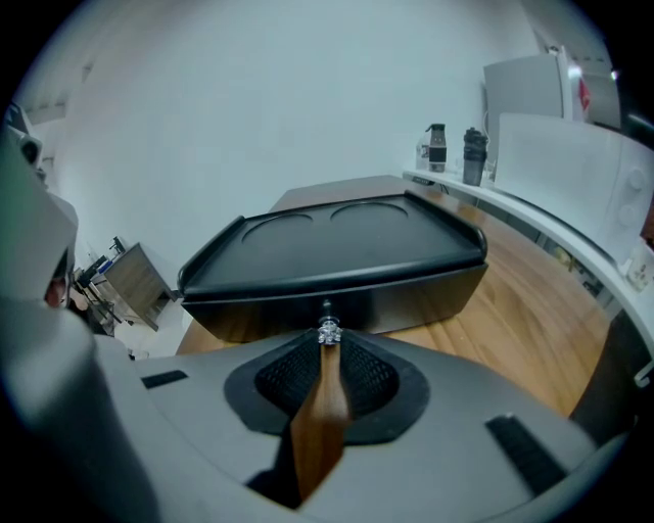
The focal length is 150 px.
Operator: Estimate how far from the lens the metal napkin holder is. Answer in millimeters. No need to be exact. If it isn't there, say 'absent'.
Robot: absent
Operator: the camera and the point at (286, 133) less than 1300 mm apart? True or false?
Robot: True.
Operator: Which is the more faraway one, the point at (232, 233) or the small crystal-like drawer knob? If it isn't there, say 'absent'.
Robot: The point at (232, 233).
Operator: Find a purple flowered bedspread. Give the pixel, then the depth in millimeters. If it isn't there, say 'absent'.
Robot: absent
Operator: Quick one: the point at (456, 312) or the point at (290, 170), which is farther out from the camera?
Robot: The point at (290, 170).
